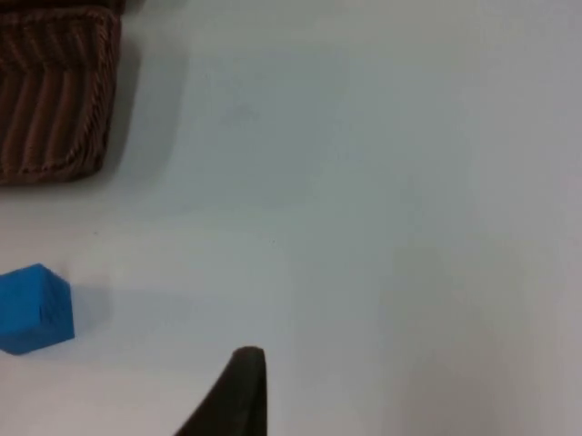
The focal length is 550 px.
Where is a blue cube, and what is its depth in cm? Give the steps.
Location: (35, 310)
Endpoints: (37, 264), (37, 349)
Apparent size = 349 − 264 = 85 px
Physical size ≈ 6.8 cm
Distance from the camera = focal length × physical size / apparent size = 550 × 6.8 / 85 = 44.0 cm
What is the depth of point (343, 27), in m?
0.57
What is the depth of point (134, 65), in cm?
58.3
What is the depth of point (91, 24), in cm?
53.5
